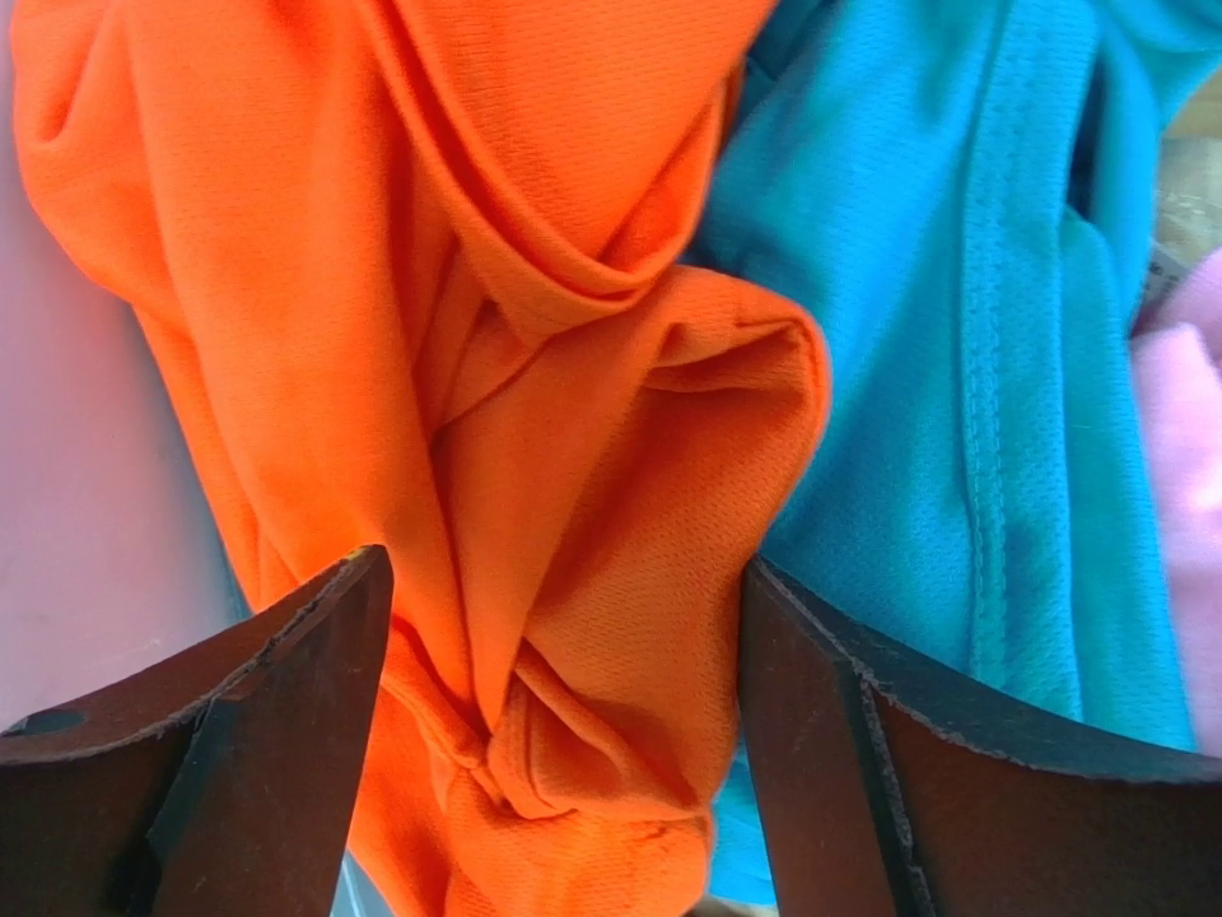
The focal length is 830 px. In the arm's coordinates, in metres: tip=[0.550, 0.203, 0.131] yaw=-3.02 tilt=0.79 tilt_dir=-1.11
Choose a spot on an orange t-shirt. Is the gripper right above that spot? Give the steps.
Orange t-shirt: at (559, 382)
Going straight down, the gripper lands at: (558, 571)
Gap right in the image ≈ 0.002 m
Gap up in the image ≈ 0.035 m
Image right, in the arm's axes = (cos(yaw), sin(yaw)) = (cos(-3.02), sin(-3.02)) = (-0.993, -0.121)
Image up, in the arm's axes = (-sin(yaw), cos(yaw)) = (0.121, -0.993)
Move = gap right × image right + gap up × image up = 0.002 × (-0.993, -0.121) + 0.035 × (0.121, -0.993) = (0.002, -0.035) m
New position = tip + move = (0.550, 0.203) + (0.002, -0.035) = (0.552, 0.168) m
Distance to move = √(0.002² + (-0.035)²) = 0.035 m
Lined up (within 0.02 m)? 0.035 ≥ 0.02, so no
